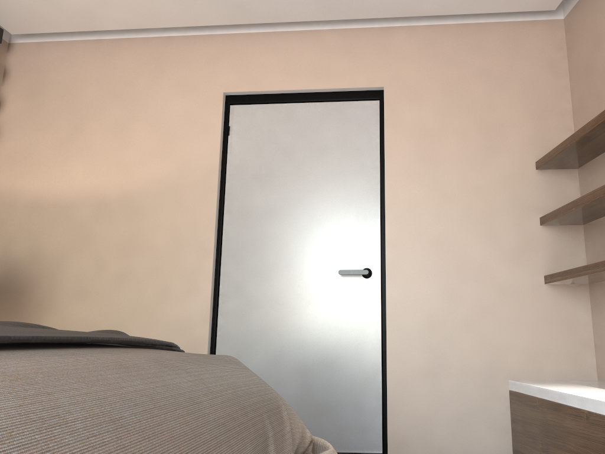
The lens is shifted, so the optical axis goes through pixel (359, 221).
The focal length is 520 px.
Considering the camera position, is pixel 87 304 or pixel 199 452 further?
pixel 87 304

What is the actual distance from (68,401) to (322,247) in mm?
2503

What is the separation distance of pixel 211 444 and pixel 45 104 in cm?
333

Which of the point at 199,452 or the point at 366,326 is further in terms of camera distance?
the point at 366,326

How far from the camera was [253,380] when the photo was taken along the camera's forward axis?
46.0 inches

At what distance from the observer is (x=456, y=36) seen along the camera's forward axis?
319 centimetres

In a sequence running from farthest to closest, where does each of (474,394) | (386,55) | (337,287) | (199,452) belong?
(386,55), (337,287), (474,394), (199,452)

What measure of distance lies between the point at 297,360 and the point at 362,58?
1850 mm

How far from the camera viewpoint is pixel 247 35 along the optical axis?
3.31 metres

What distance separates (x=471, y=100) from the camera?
3098 millimetres

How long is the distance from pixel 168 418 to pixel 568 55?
312 centimetres

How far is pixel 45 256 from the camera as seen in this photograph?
10.2 ft

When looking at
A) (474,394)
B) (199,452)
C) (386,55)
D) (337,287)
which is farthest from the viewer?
(386,55)

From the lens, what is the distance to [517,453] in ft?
8.57

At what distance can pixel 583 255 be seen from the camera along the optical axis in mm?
2854

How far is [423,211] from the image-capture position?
298 centimetres

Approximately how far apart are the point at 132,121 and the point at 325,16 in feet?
4.47

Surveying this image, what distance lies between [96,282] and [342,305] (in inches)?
57.2

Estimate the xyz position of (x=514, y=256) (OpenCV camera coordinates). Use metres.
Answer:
(0.86, 0.19, 2.88)

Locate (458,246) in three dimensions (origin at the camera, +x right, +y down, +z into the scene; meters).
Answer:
(0.56, 0.14, 2.92)

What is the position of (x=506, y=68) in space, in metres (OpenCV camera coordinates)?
(0.88, -0.92, 3.12)

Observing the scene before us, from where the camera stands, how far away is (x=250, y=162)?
318 centimetres

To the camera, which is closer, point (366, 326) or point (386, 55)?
point (366, 326)
